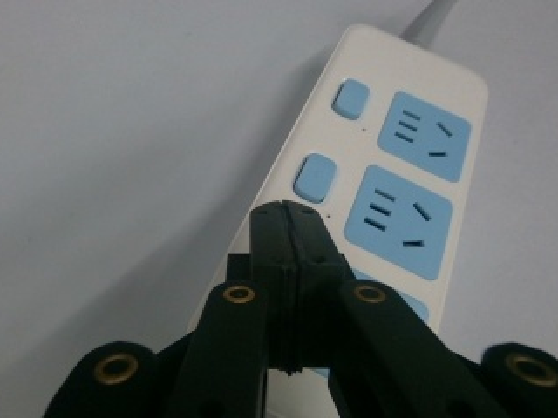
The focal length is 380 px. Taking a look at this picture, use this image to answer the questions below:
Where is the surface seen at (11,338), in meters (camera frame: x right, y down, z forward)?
(-0.090, 0.044, 0.119)

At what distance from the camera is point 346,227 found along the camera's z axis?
0.426ft

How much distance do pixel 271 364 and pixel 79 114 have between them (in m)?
0.140

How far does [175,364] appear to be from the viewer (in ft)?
0.207

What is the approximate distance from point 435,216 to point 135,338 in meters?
0.114

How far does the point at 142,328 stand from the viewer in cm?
13.0

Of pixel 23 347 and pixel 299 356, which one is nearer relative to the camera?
pixel 299 356

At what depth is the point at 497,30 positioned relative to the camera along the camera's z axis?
0.813 feet

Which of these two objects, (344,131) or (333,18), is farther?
(333,18)

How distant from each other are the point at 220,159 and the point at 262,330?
0.114 metres

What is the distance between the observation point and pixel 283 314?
0.260 ft

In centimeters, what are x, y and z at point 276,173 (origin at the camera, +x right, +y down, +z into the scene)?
(-0.1, -1.3, 13.4)

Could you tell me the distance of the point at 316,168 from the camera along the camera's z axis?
0.447ft

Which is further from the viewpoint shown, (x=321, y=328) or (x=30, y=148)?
(x=30, y=148)

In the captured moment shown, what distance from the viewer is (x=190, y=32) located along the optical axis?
7.66 inches

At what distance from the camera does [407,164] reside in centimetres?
14.7

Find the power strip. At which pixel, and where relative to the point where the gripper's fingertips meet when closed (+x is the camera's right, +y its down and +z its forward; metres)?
(330, 138), offset (0.020, -0.034, 0.031)

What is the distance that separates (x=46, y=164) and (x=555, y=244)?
8.97 inches
